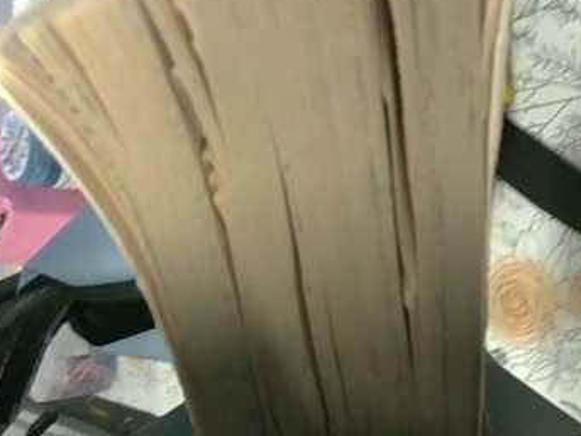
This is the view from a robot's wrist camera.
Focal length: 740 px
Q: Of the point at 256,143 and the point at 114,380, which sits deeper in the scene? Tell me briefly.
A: The point at 114,380 lies farther out.
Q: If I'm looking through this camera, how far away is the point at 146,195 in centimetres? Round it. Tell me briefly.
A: About 6 centimetres.
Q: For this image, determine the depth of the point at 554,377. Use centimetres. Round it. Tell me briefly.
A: 33 centimetres, roughly.
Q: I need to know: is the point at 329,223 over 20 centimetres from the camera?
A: No
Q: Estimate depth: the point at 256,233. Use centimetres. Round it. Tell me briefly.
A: I'd estimate 6 centimetres.
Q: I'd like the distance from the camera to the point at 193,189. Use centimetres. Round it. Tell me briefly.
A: 6 centimetres.
